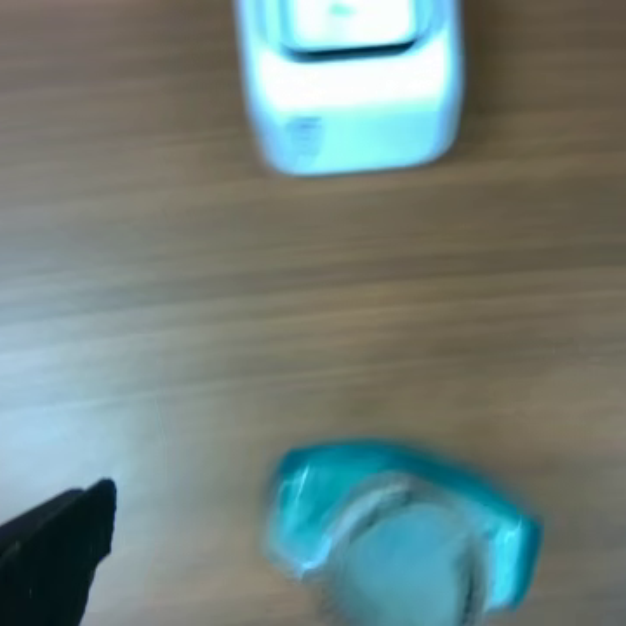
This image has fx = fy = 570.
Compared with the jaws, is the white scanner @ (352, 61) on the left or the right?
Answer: Left
